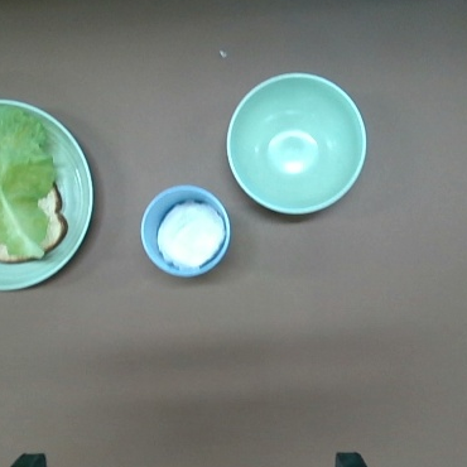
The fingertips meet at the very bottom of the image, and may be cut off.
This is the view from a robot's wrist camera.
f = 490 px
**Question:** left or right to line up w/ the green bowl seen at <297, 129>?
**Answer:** right

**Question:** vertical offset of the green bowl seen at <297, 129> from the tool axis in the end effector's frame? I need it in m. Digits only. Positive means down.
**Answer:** -0.188

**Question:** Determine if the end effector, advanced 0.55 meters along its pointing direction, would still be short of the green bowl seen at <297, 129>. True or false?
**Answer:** False

